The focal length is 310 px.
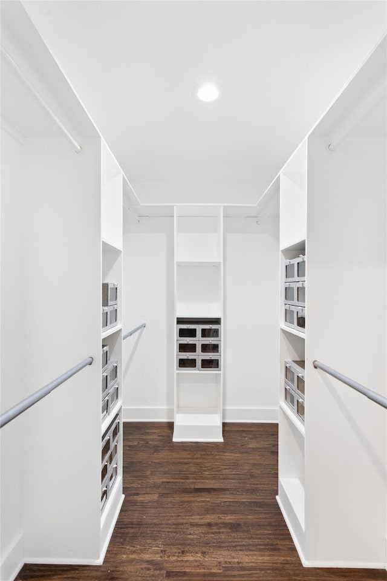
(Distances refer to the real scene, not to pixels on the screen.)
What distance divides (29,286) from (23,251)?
0.18 metres

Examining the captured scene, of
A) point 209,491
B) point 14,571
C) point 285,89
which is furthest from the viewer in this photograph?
point 209,491

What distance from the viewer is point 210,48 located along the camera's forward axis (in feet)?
4.86

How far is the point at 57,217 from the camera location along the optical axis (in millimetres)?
1541

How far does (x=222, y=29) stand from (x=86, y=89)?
88cm

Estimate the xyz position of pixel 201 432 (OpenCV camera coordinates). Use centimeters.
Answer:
(7, 132, 287)

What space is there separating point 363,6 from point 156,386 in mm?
3167

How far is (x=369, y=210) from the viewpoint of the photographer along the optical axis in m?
1.57

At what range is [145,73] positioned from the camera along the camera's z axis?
1.66 m

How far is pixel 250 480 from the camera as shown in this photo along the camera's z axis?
88.7 inches

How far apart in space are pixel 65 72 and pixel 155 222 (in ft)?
5.58

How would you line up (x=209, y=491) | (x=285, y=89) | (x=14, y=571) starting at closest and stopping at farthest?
(x=14, y=571) < (x=285, y=89) < (x=209, y=491)

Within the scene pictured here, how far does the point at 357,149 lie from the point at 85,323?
1624mm

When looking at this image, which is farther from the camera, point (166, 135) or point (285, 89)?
point (166, 135)

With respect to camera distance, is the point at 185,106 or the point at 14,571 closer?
the point at 14,571

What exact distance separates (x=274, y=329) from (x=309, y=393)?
180 centimetres

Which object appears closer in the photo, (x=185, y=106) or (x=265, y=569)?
(x=265, y=569)

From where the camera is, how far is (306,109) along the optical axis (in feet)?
6.63

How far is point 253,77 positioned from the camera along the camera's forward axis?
5.53 ft

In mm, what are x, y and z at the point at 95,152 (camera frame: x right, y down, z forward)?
(-484, -685, 1530)

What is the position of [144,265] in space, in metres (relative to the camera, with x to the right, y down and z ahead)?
(-0.52, -0.26, 3.31)

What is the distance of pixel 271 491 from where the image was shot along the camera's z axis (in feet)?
6.97

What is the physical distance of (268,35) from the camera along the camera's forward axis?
4.59 feet
